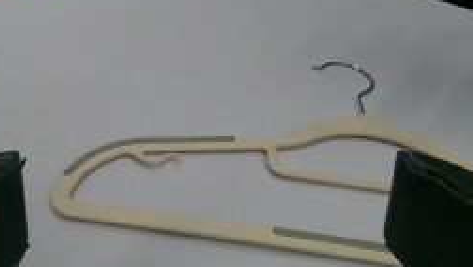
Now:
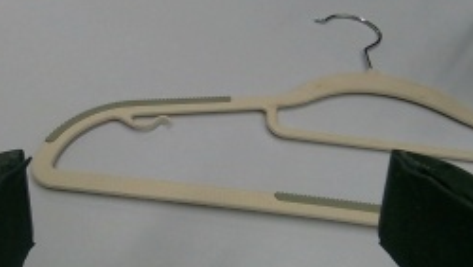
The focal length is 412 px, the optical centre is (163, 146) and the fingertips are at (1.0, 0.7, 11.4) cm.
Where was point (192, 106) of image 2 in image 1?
[198, 145]
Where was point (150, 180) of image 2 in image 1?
[159, 213]
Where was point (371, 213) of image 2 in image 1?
[365, 249]
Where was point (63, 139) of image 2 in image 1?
[79, 172]
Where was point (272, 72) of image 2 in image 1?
[273, 115]
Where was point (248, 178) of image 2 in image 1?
[250, 214]
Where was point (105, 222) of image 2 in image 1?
[117, 250]
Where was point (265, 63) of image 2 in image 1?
[266, 106]
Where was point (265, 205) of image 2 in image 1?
[265, 239]
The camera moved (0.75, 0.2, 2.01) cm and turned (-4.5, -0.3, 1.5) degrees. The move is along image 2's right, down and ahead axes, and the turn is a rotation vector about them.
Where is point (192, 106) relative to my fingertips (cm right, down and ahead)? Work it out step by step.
Same point in image 1: (198, 145)
Lens distortion: small
Without the rotation = (198, 145) rotated by (4.5, 0.3, -1.5) degrees = (200, 112)
Shift in x = 200 − 192 = 8 px, too small to triangulate
Estimated depth ≈ 26.5 cm
Right of the camera = (x − centre x) × depth ÷ focal length = (192 − 163) × 26.5 ÷ 412 = 1.9 cm
Down from the camera = (y − centre y) × depth ÷ focal length = (106 − 146) × 26.5 ÷ 412 = -2.6 cm
From the fingertips = (right, down, depth) − fingertips = (1.9, -2.6, 26.5) − (1.0, 0.7, 11.4) = (0.9, -3.3, 15.1) cm
Is that point where the fingertips would close? no
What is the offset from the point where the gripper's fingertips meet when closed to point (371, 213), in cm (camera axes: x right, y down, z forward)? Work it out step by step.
Same point in image 1: (365, 249)
Lens distortion: small
Without the rotation = (365, 249) rotated by (4.5, 0.3, -1.5) degrees = (367, 210)
Shift in x = 367 − 371 = -4 px, too small to triangulate
Estimated depth ≈ 21.7 cm
Right of the camera ≈ 11.1 cm
Down from the camera ≈ 3.6 cm
From the fingertips = (right, down, depth) − fingertips = (11.1, 3.6, 21.7) − (1.0, 0.7, 11.4) = (10.1, 2.9, 10.3) cm
Is that point where the fingertips would close? no
